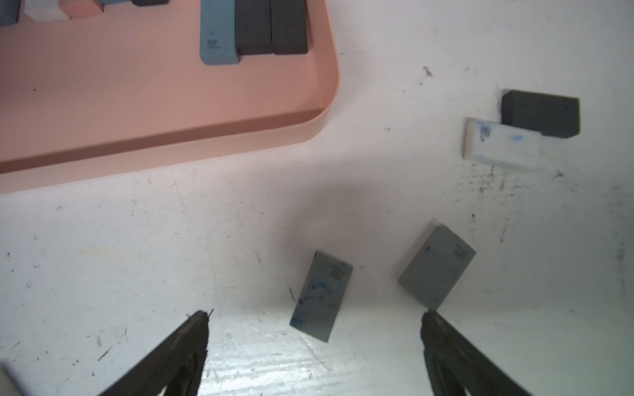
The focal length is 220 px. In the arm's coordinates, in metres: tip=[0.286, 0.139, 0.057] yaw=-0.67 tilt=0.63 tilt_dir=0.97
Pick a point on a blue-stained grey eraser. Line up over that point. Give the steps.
Blue-stained grey eraser: pixel (322, 295)
Going straight down, the gripper lands at: (319, 297)
Error right in the image ≈ 0.002 m
Error up in the image ≈ 0.001 m
Image right, in the arm's axes = (cos(yaw), sin(yaw)) = (cos(-0.67), sin(-0.67)) = (0.784, -0.621)
Image up, in the arm's axes = (-sin(yaw), cos(yaw)) = (0.621, 0.784)
Move = error right * image right + error up * image up = 0.002 * (0.784, -0.621) + 0.001 * (0.621, 0.784) = (0.002, 0.000) m
Target = tip + move = (0.286, 0.139) + (0.002, 0.000) = (0.288, 0.139) m
Distance to move = sqrt(0.002^2 + 0.000^2) = 0.002 m
Lined up to begin with (within 0.02 m)? 0.002 < 0.02, so yes
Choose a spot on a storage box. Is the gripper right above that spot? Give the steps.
Storage box: pixel (137, 103)
Going straight down, the gripper lands at: (319, 297)
Error right in the image ≈ -0.132 m
Error up in the image ≈ 0.121 m
Image right, in the arm's axes = (cos(yaw), sin(yaw)) = (cos(-0.67), sin(-0.67)) = (0.784, -0.621)
Image up, in the arm's axes = (-sin(yaw), cos(yaw)) = (0.621, 0.784)
Move = error right * image right + error up * image up = -0.132 * (0.784, -0.621) + 0.121 * (0.621, 0.784) = (-0.028, 0.177) m
Target = tip + move = (0.286, 0.139) + (-0.028, 0.177) = (0.258, 0.316) m
Distance to move = sqrt((-0.028)^2 + 0.177^2) = 0.179 m
Lined up (within 0.02 m)? 0.179 >= 0.02, so no
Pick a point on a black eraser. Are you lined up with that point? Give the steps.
Black eraser: pixel (540, 113)
Going straight down, the gripper lands at: (319, 297)
Error right in the image ≈ 0.148 m
Error up in the image ≈ 0.111 m
Image right, in the arm's axes = (cos(yaw), sin(yaw)) = (cos(-0.67), sin(-0.67)) = (0.784, -0.621)
Image up, in the arm's axes = (-sin(yaw), cos(yaw)) = (0.621, 0.784)
Move = error right * image right + error up * image up = 0.148 * (0.784, -0.621) + 0.111 * (0.621, 0.784) = (0.185, -0.005) m
Target = tip + move = (0.286, 0.139) + (0.185, -0.005) = (0.471, 0.134) m
Distance to move = sqrt(0.185^2 + (-0.005)^2) = 0.185 m
Lined up (within 0.02 m)? 0.185 >= 0.02, so no
